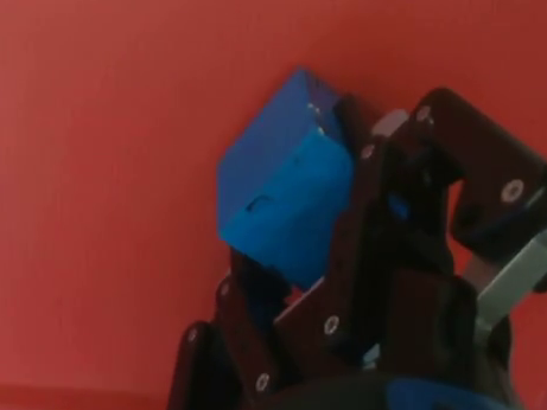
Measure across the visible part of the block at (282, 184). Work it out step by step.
True size ≈ 6.8 cm
Edges: (257, 261), (317, 78)
Size in the image = √((317 − 257)² + (261 − 78)²) = 193 px
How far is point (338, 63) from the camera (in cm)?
26.3
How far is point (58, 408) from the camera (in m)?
0.348
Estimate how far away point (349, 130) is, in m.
0.227
